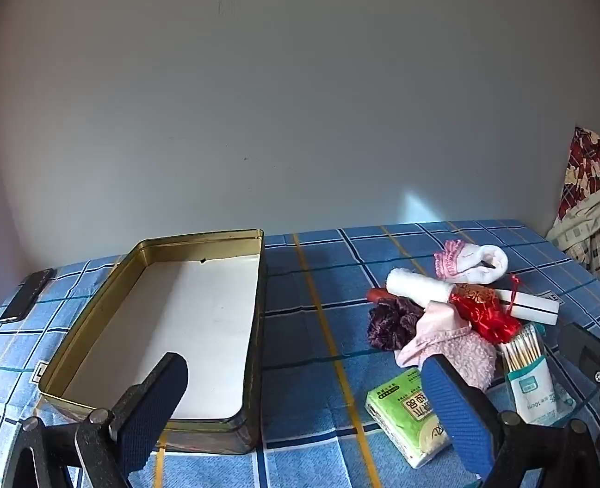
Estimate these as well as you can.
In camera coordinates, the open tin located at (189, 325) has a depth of 28.2 cm.
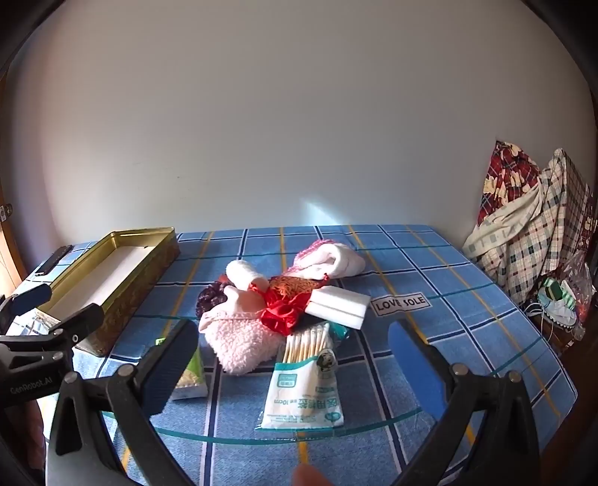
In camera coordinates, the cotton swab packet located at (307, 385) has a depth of 16.5 cm.
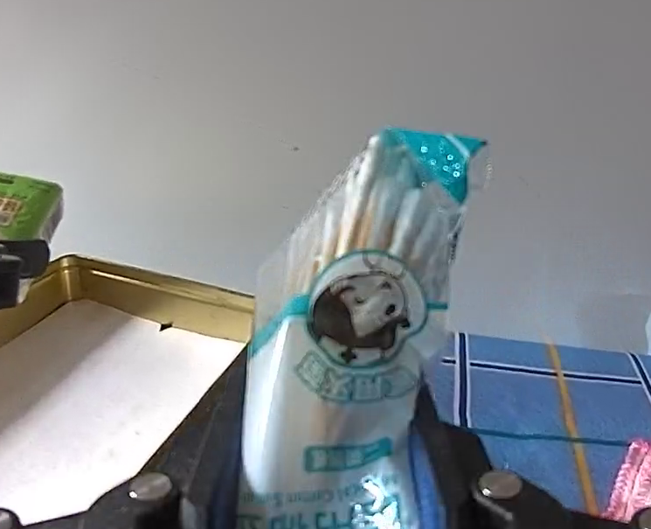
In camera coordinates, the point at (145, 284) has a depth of 39.6 cm.
